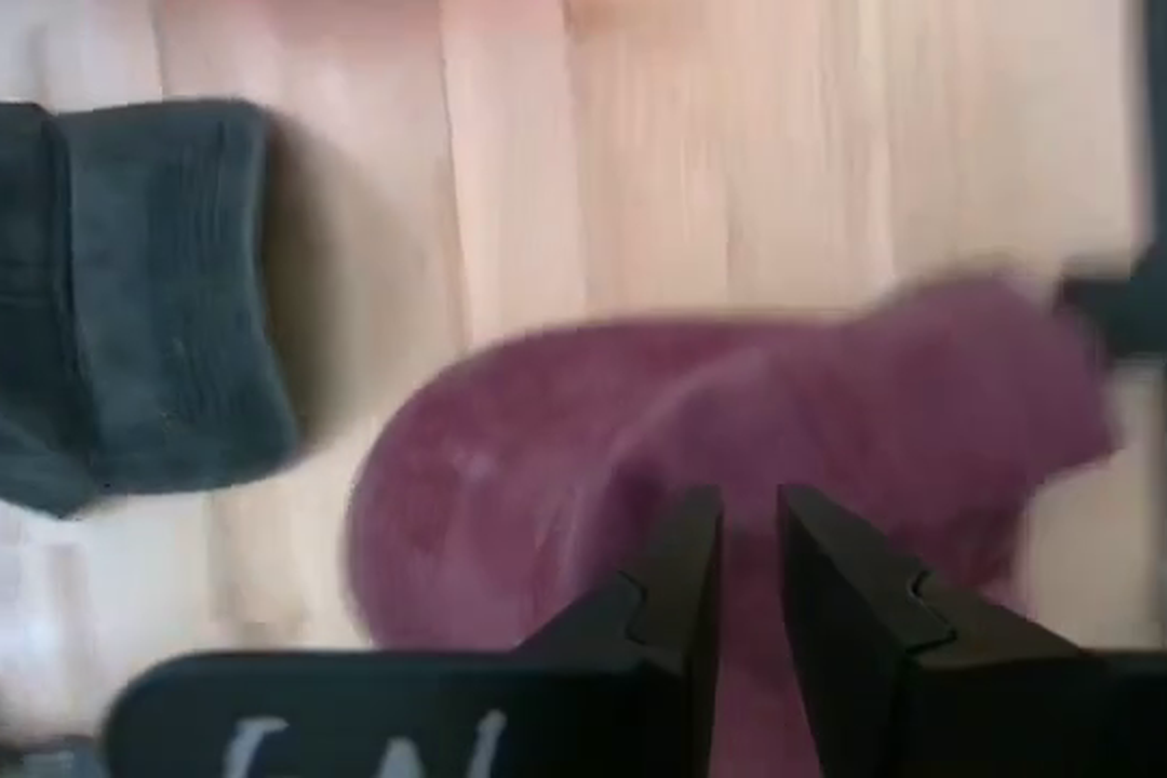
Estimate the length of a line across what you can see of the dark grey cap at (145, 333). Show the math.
True size ≈ 14.5 cm
Endpoints: (145, 104), (145, 493)
Size in the image = 493 - 104 = 389 px
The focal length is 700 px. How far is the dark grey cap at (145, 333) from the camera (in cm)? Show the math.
Depth = focal length × true size / size in the image = 700 × 14.5 / 389 = 26.1 cm
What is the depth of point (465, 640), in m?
0.20
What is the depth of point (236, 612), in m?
0.28
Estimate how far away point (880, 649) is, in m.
0.06
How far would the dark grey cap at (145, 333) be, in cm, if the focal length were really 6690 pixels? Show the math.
Depth = focal length × true size / size in the image = 6690 × 14.5 / 389 = 249.4 cm
